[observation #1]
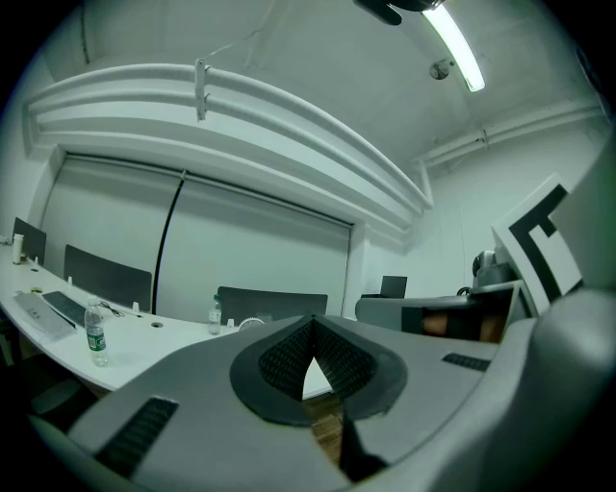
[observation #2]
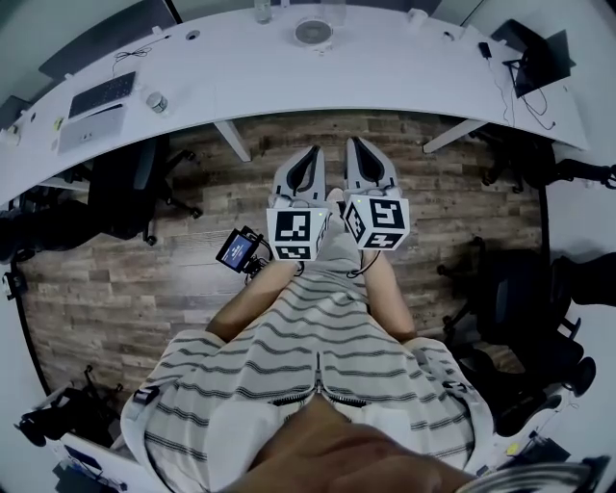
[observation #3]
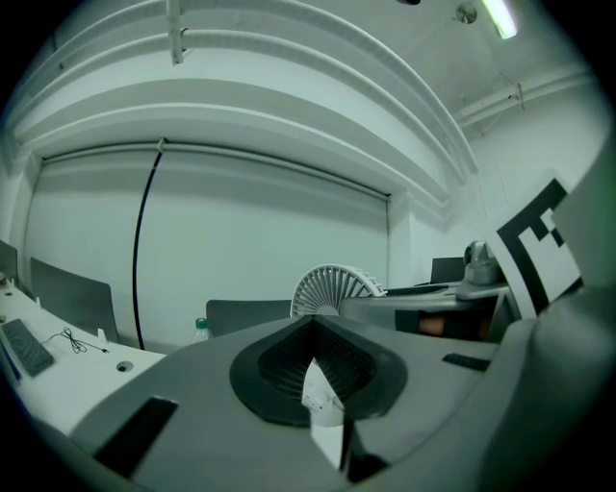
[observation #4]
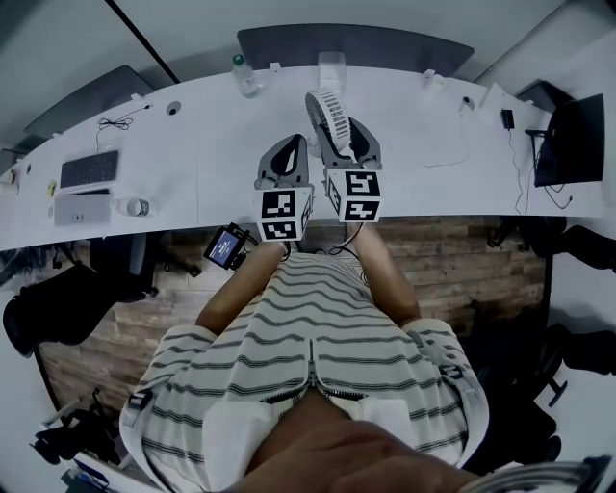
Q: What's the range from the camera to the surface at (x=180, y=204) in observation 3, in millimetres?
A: Roughly 607 millimeters from the viewpoint.
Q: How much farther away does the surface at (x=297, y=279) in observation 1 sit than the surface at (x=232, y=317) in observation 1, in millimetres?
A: Around 540 millimeters, I think.
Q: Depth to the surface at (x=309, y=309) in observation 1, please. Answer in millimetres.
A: That's 1051 millimeters.
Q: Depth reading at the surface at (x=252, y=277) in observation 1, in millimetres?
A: 1120 millimeters from the camera.
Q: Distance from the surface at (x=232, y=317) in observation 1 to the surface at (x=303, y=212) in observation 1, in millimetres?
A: It comes to 1081 millimeters.
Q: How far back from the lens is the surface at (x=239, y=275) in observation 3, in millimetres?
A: I'd say 711 millimeters.
